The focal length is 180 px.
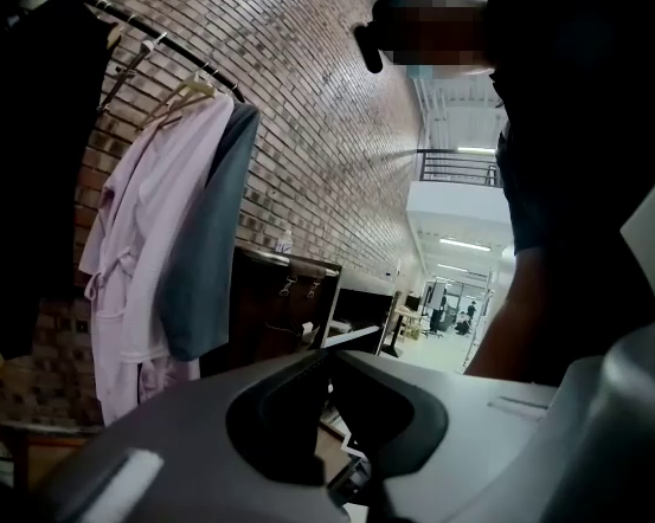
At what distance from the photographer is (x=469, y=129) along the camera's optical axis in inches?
123.27

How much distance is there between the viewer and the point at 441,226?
3136mm

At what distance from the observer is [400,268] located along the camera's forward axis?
3.47 meters

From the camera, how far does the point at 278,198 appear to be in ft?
2.88

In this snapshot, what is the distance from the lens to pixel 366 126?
4.655 feet

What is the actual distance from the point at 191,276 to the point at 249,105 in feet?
1.17

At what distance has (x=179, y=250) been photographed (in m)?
0.23

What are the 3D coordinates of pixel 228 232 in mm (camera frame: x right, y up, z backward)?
(-175, 52, -290)

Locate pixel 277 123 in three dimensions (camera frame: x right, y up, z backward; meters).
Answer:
(-0.248, 0.695, -0.755)

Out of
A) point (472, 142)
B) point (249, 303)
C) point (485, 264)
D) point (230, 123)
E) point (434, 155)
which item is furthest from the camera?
point (485, 264)

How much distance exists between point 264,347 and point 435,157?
4.01 m

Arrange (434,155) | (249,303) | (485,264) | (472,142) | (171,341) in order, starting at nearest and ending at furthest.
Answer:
(171,341) < (249,303) < (434,155) < (472,142) < (485,264)

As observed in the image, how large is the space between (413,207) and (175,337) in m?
3.33

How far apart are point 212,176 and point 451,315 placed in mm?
6353

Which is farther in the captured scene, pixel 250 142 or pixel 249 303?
pixel 249 303

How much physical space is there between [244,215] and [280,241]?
21.3 cm

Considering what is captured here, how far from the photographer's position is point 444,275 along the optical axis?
16.394ft

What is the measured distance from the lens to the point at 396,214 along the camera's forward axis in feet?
8.31

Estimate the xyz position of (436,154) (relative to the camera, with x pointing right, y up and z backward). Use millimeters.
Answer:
(2174, 2156, -2958)

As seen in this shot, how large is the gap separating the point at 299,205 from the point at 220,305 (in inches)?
32.11

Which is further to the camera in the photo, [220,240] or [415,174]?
[415,174]

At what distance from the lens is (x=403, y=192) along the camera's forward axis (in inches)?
104.00
